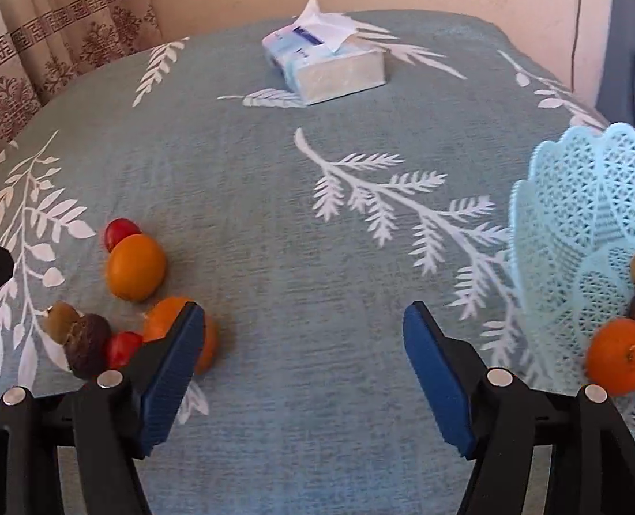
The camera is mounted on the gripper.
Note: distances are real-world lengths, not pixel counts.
### What is the distance between the point at (430, 19) and the point at (58, 106), measured point to point? Roughly is fine.
60 centimetres

### Is it the case that the point at (541, 461) is closer to the camera than the point at (371, 72)? Answer yes or no.
yes

### By how much does the camera's distance to the point at (430, 19) exceed its distance to the point at (369, 225)? Roughly is fine.
19 centimetres

